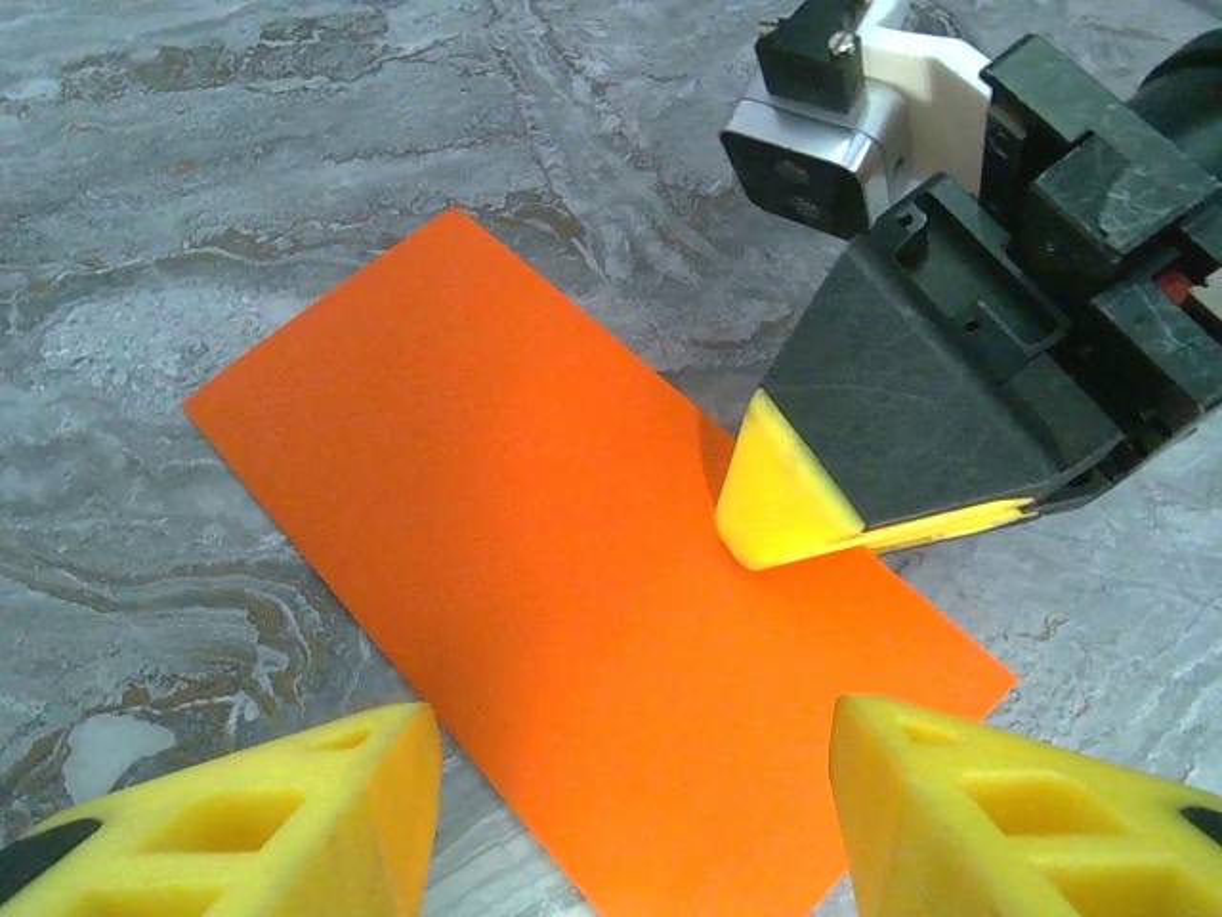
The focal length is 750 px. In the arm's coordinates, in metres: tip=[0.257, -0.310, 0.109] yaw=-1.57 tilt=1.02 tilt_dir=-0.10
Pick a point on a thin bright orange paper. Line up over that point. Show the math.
Thin bright orange paper: at (493, 482)
Going straight down, the gripper lands at: (568, 826)
Error right in the picture ≈ -0.024 m
Error up in the picture ≈ 0.083 m
Picture right, in the arm's axes = (cos(yaw), sin(yaw)) = (cos(-1.57), sin(-1.57)) = (0.001, -1.000)
Picture up, in the arm's axes = (-sin(yaw), cos(yaw)) = (1.000, 0.001)
Move = error right × picture right + error up × picture up = -0.024 × (0.001, -1.000) + 0.083 × (1.000, 0.001) = (0.083, 0.024) m
New position = tip + move = (0.257, -0.310) + (0.083, 0.024) = (0.340, -0.286) m
Distance to move = √(0.083² + 0.024²) = 0.086 m
Already lined up (within 0.02 m)? 0.086 ≥ 0.02, so no
